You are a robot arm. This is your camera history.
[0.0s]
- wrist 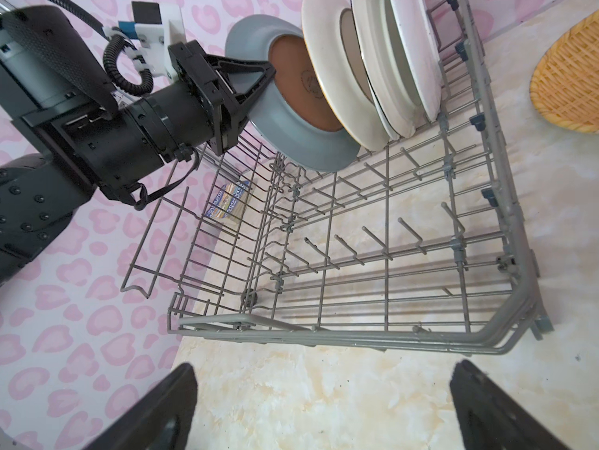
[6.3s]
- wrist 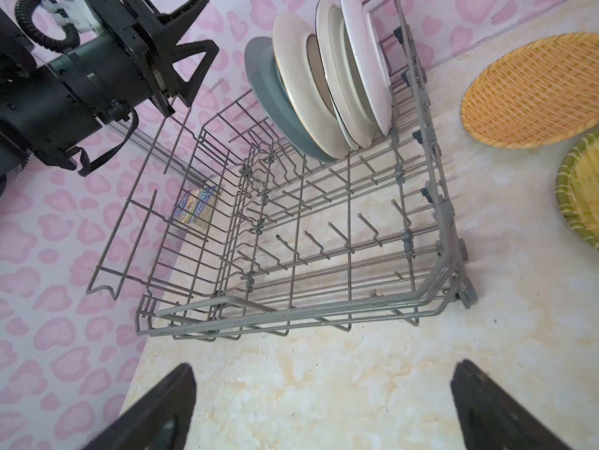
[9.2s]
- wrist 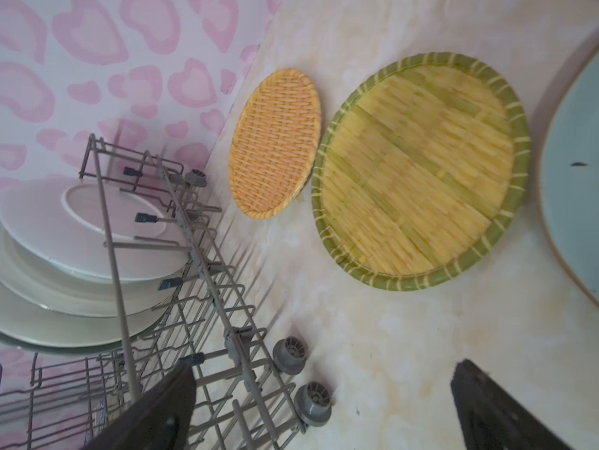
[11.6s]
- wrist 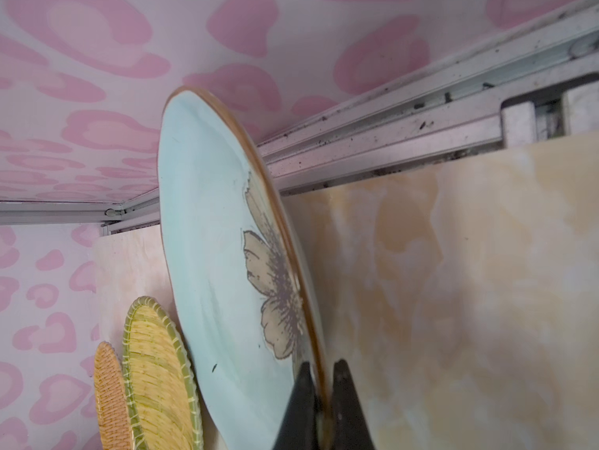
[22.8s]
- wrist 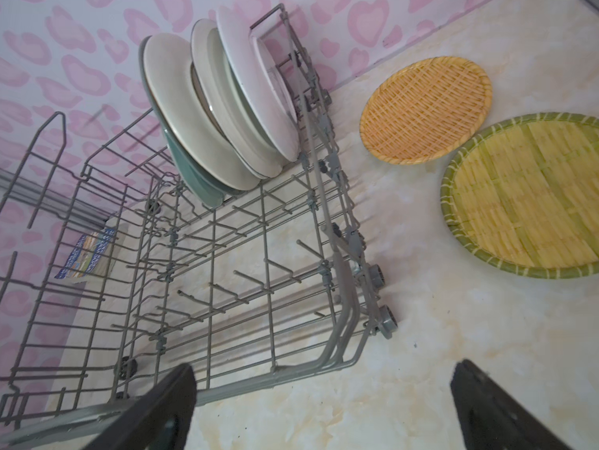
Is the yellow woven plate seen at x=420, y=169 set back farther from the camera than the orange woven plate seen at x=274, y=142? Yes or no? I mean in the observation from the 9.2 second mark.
No
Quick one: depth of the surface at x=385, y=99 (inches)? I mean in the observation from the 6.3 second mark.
14
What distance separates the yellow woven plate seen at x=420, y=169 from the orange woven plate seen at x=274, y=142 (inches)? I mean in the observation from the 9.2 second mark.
8
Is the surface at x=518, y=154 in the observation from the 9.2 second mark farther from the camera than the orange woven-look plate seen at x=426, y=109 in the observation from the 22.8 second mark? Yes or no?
No
